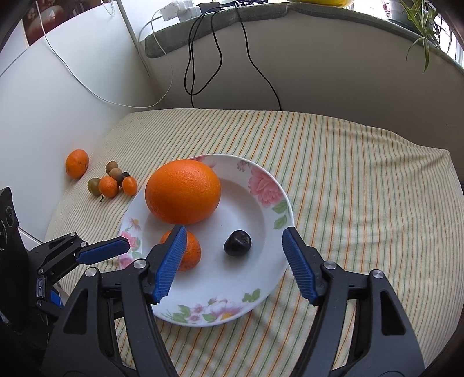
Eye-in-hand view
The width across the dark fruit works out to 2 centimeters.
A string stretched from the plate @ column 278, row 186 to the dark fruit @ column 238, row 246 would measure 7 centimeters.
